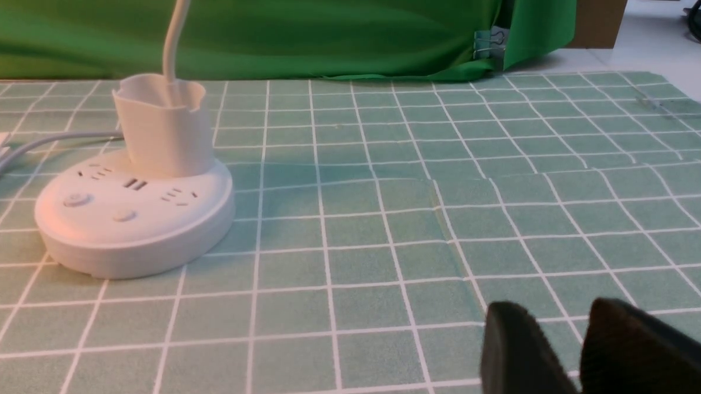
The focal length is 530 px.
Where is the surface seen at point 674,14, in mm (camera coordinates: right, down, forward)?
(544, -306, 898)

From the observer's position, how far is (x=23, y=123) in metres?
0.527

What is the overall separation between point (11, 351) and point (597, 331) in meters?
0.307

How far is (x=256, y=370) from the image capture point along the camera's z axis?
0.955 ft

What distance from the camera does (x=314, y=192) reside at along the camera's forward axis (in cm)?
43.5

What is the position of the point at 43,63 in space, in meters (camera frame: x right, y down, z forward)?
(-0.355, -0.155, 0.619)

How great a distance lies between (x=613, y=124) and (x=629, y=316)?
501mm

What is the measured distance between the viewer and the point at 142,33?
62.0 cm

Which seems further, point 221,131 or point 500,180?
point 221,131

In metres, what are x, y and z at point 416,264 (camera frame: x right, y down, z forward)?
(0.045, 0.047, 0.365)

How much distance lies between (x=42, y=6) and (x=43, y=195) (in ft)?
1.086

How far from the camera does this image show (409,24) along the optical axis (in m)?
0.627

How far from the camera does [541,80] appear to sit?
0.646 meters

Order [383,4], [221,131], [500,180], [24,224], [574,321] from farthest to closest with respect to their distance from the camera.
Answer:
[383,4], [221,131], [500,180], [24,224], [574,321]

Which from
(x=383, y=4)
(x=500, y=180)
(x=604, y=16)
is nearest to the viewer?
(x=500, y=180)

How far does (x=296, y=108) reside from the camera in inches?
22.45

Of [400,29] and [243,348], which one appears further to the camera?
[400,29]

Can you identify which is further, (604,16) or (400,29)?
(604,16)

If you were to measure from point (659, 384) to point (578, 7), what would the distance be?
715 mm

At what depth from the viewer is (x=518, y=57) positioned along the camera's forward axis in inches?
25.33

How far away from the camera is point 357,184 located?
447 mm

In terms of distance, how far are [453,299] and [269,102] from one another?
1.090 feet

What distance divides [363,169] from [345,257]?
0.120 metres
